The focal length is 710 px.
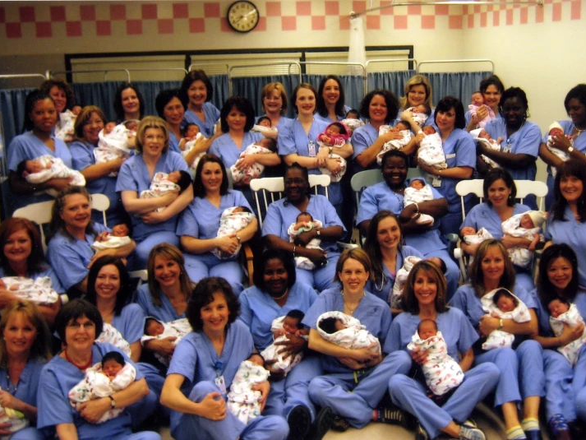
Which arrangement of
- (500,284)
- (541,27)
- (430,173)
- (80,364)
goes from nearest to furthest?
(80,364)
(500,284)
(430,173)
(541,27)

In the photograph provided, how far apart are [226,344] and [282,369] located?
13.8 inches

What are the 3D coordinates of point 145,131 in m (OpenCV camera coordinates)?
(-0.84, -0.51, 4.02)

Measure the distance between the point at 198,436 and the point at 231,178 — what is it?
1.92 m

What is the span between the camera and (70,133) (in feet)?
14.1

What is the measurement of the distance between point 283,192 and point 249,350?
1.63 m

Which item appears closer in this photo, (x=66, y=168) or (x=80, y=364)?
(x=80, y=364)

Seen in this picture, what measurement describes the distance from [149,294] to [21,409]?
81 centimetres

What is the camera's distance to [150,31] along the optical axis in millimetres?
7248

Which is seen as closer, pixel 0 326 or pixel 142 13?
pixel 0 326

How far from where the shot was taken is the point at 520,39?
21.5 feet

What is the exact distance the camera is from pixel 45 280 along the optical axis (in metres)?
3.40

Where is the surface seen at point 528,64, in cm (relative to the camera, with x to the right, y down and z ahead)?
(213, -140, 640)

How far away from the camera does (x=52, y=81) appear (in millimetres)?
4368

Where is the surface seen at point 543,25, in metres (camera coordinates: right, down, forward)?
(2.16, -1.67, 6.13)

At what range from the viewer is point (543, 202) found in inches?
171

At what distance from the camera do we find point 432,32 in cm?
782

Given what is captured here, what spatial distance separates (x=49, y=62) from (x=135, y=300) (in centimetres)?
451

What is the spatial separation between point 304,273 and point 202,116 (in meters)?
1.49

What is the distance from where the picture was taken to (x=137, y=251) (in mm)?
3863

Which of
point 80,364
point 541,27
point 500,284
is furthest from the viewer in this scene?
point 541,27

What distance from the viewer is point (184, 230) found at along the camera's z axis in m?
3.95

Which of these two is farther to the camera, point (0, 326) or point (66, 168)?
point (66, 168)
